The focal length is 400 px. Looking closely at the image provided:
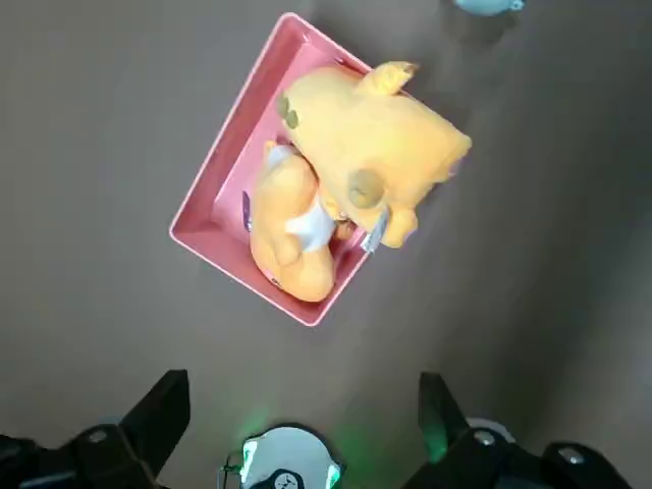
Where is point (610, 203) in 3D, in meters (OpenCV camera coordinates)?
(0.399, -0.066, 0.552)

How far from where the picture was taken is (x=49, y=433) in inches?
31.49

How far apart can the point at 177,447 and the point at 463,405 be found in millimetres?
550

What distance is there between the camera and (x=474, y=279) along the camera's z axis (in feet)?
1.991

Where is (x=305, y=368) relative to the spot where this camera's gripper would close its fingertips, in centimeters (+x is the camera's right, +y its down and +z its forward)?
(-3.1, 15.5, 53.1)

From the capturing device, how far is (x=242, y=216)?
62.5 centimetres

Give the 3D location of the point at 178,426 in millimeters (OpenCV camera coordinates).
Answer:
(-50, 60, 133)

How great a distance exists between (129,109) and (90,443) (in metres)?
0.610

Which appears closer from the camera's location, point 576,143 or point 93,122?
point 576,143

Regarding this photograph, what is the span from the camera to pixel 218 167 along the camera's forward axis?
21.98 inches

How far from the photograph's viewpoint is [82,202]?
64.4 centimetres

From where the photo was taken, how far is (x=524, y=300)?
0.607 meters

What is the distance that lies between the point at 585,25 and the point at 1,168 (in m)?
0.887

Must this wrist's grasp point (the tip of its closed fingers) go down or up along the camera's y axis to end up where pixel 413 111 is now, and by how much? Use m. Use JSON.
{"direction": "up", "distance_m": 0.191}

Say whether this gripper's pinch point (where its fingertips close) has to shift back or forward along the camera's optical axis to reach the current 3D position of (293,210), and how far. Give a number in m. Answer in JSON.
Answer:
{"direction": "forward", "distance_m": 0.345}

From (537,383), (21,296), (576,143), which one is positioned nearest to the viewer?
(576,143)

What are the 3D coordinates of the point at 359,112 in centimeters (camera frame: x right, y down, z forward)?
(3.3, -14.5, 41.7)

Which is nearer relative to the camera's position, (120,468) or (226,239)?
(120,468)

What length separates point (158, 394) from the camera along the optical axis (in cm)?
12.0

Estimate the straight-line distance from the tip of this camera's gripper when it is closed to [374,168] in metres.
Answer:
0.287

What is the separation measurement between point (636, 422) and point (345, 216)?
0.598 m

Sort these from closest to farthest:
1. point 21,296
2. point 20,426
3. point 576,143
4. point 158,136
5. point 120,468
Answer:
point 120,468 < point 576,143 < point 158,136 < point 21,296 < point 20,426

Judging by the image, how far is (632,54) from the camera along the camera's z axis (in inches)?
19.62

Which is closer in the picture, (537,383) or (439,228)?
(439,228)

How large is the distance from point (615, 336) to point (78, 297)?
2.937 feet

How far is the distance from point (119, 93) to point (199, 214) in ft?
0.705

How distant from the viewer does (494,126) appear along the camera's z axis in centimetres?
54.1
